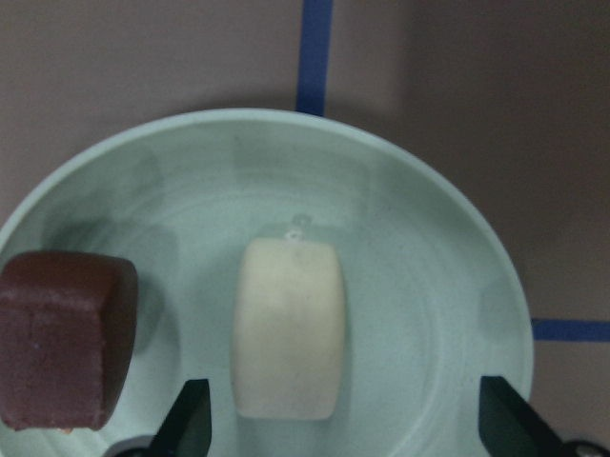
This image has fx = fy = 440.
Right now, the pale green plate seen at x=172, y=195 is 9 centimeters from the gripper tips.
